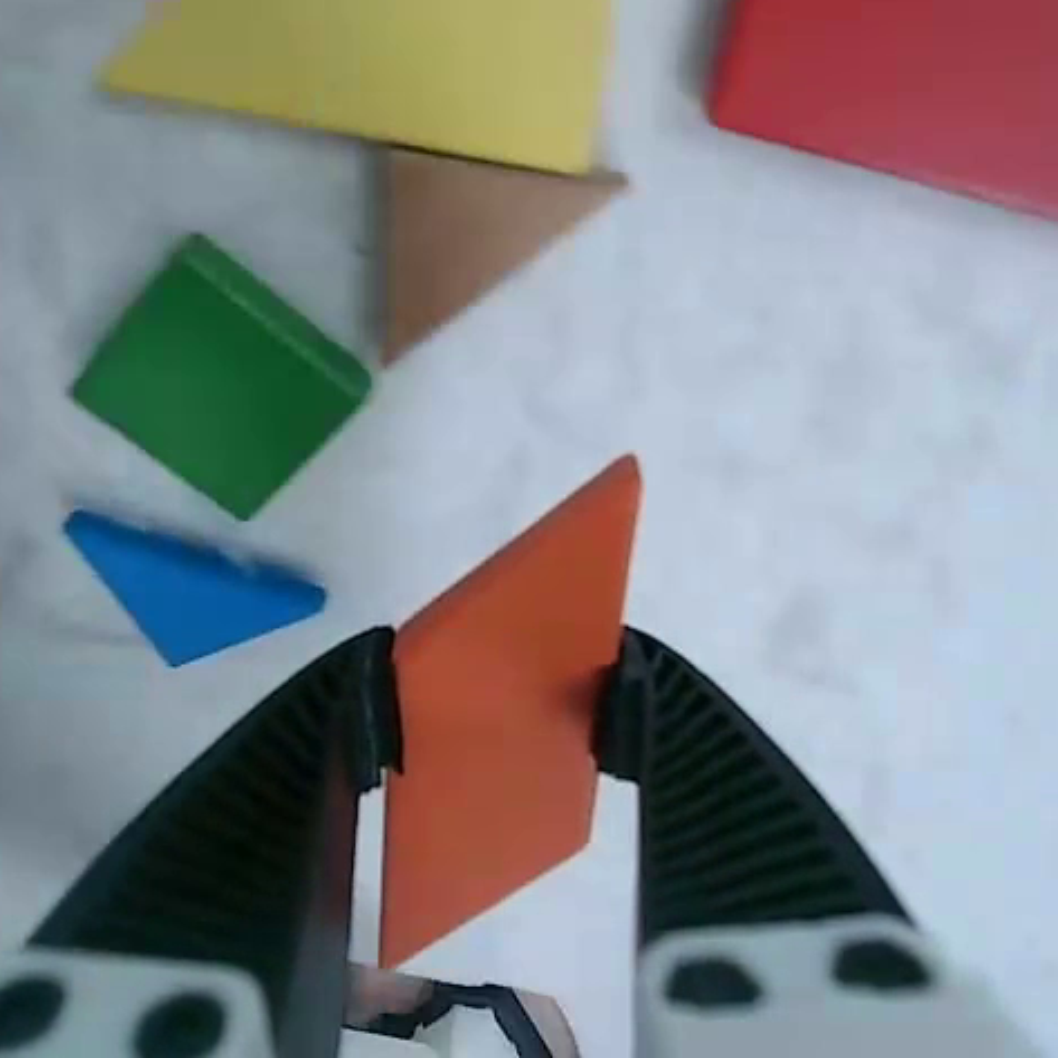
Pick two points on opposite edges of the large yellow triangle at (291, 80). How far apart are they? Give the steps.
Real size ≈ 7.1 cm
Edges: (97, 80), (605, 80)
Size in the image = 605 − 97 = 508 px
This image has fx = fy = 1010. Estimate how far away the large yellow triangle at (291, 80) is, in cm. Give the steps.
Depth = focal length × real size ÷ size in the image = 1010 × 7.1 ÷ 508 = 14.1 cm
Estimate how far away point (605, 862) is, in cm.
22.7
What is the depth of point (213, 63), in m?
0.141
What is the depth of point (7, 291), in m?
0.168
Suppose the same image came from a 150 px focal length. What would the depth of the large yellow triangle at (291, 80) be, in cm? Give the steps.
Depth = focal length × real size ÷ size in the image = 150 × 7.1 ÷ 508 = 2.1 cm
